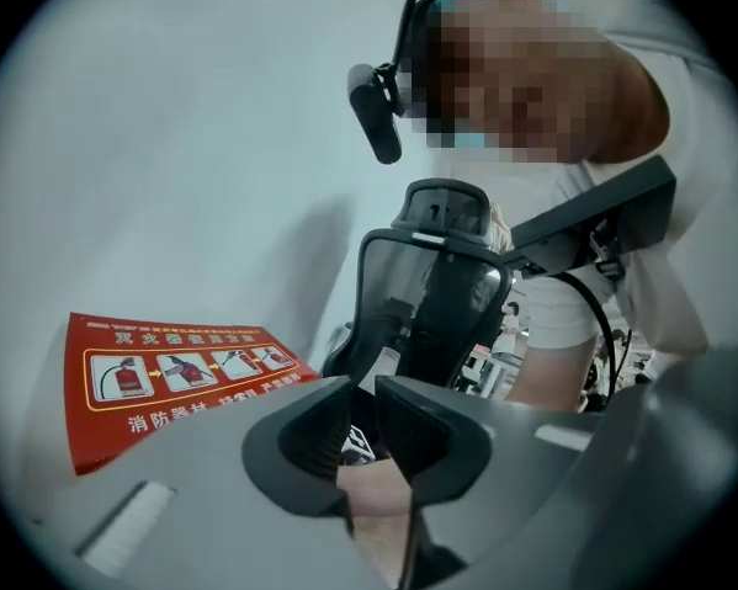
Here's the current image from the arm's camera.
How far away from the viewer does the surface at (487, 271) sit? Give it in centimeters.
41.2 centimeters
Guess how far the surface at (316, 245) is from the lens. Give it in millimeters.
465 millimeters
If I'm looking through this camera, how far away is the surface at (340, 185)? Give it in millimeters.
456 millimeters
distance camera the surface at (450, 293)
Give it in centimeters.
47.3 centimeters
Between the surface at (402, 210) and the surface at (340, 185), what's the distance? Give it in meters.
0.208 meters
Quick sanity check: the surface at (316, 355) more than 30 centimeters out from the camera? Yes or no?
yes
